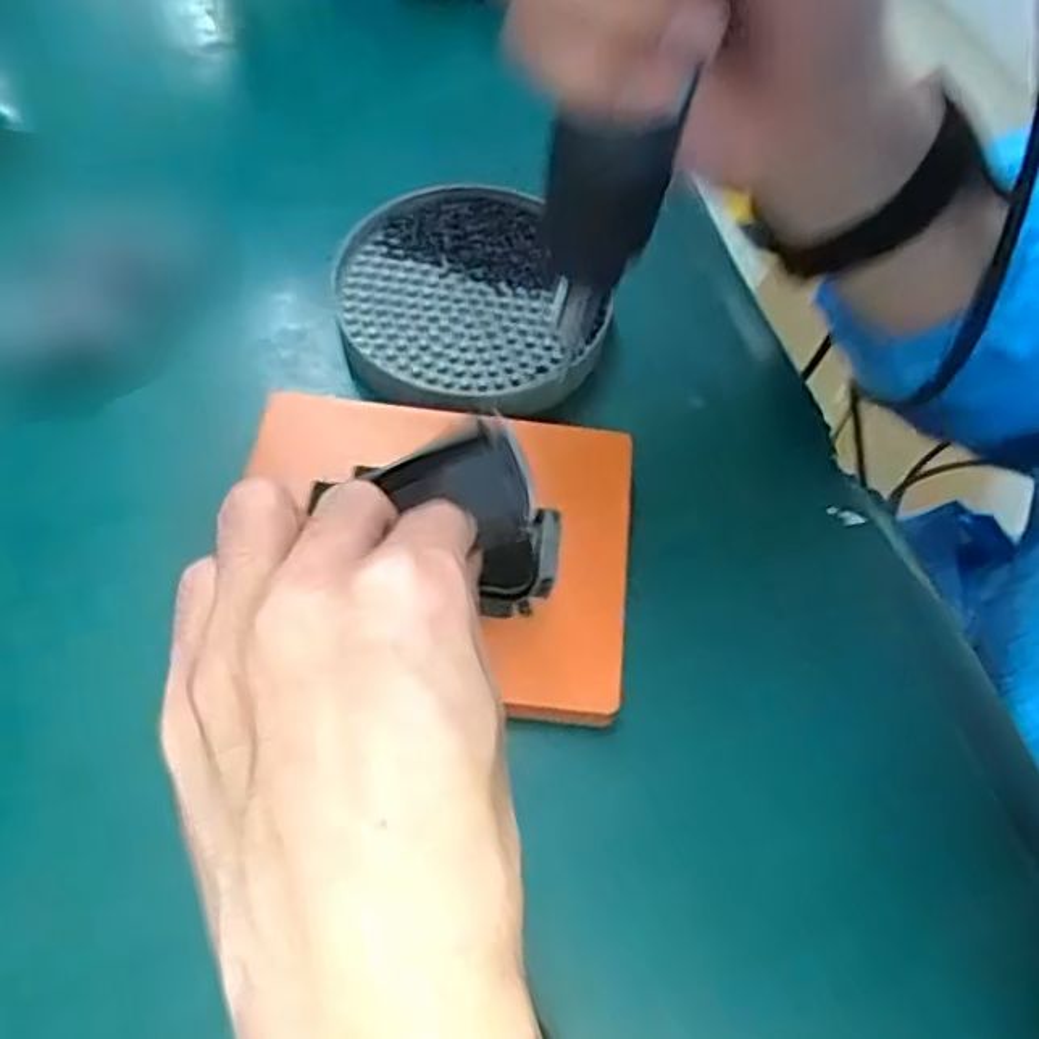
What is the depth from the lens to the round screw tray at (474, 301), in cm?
37.4
